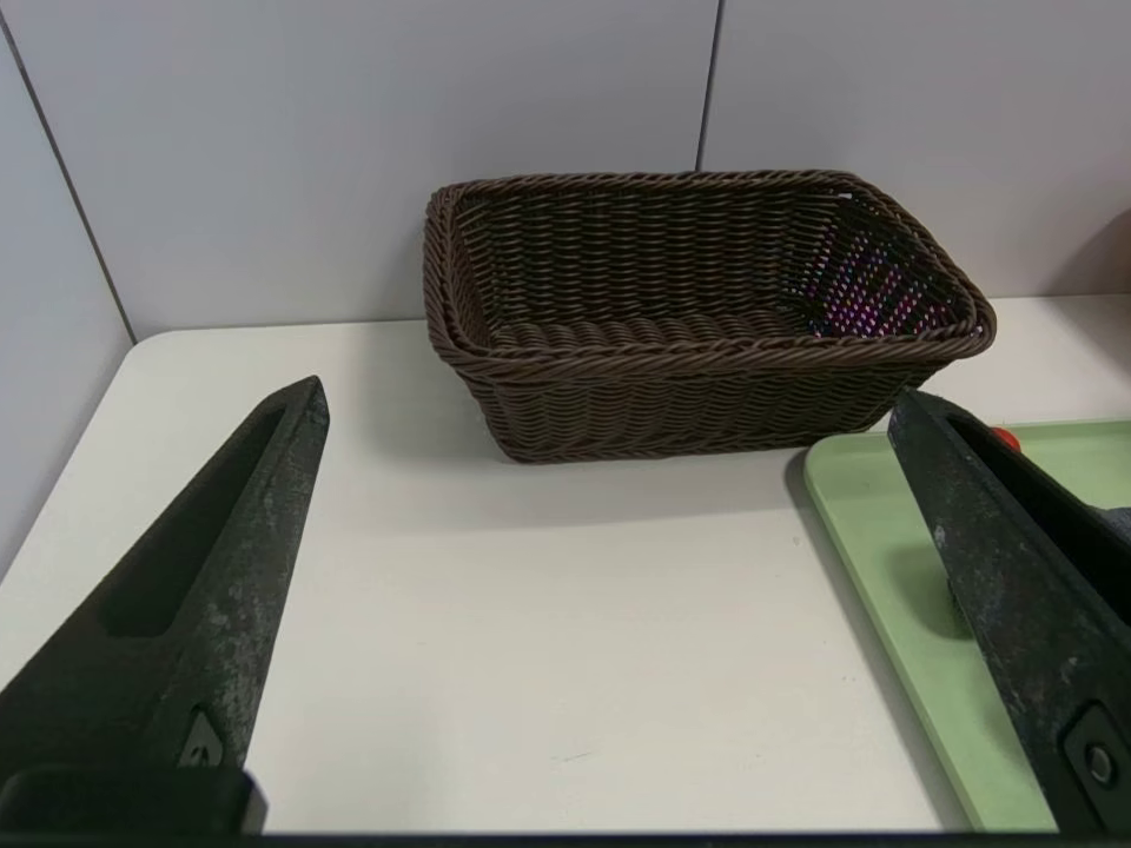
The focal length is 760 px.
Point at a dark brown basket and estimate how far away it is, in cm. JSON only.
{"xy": [682, 313], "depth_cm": 54.9}
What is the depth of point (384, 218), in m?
0.510
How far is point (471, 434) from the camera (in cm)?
46.8
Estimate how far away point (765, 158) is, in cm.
50.7
